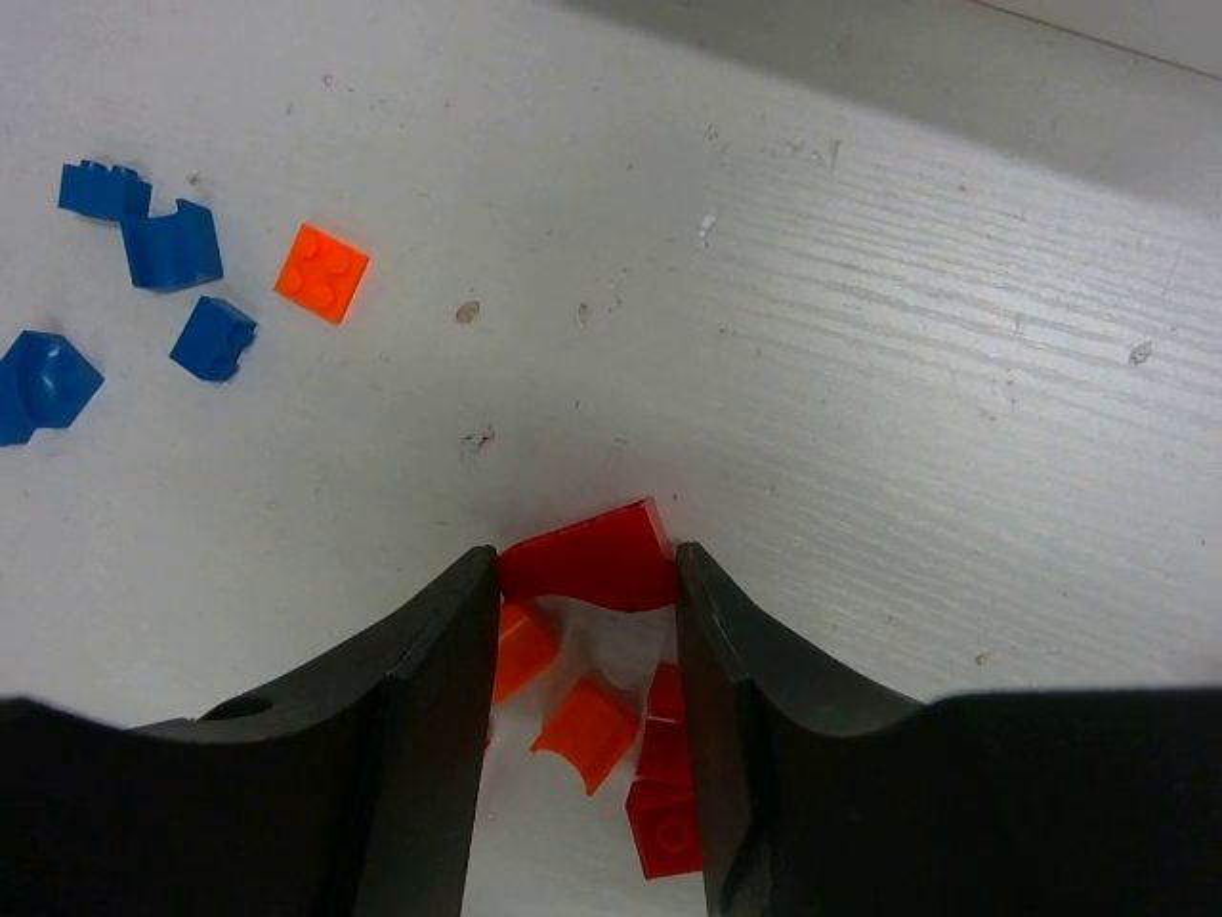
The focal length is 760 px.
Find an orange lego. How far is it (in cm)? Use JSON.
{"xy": [325, 268], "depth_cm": 16.0}
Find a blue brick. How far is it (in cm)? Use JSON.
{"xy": [48, 383], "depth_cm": 16.7}
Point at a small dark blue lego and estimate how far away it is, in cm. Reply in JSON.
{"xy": [100, 191], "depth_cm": 16.2}
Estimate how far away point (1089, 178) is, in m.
0.137
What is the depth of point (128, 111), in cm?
16.7
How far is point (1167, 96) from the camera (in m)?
0.134
